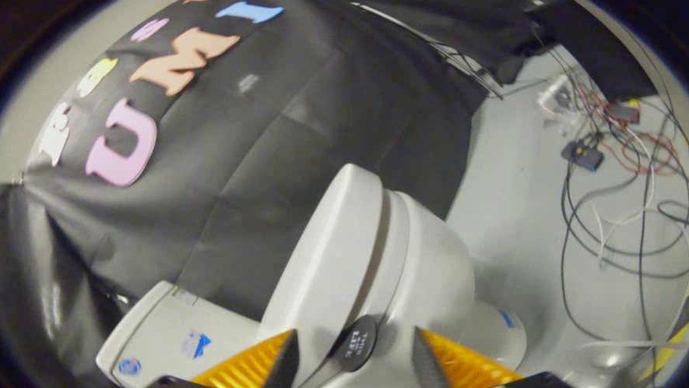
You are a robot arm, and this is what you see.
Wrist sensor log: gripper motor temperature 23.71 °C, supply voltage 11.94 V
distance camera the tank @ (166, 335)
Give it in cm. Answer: ~32.6 cm
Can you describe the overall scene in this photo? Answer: A gripper with orange-yellow fingers is at a white toilet set against a black sheet-like covering. Colourful letters are attached to the covering, and a tangle of cables lies on the pale grey floor to the right.
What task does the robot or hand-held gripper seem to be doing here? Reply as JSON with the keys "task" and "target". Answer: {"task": "moving the lid or seat of a toilet", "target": "toilet"}
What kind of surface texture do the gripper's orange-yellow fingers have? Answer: Ridged, with parallel lines
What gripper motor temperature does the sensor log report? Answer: The gripper motor temperature is 23.71 °C.
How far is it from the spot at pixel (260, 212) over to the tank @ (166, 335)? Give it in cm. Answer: ~47.8 cm
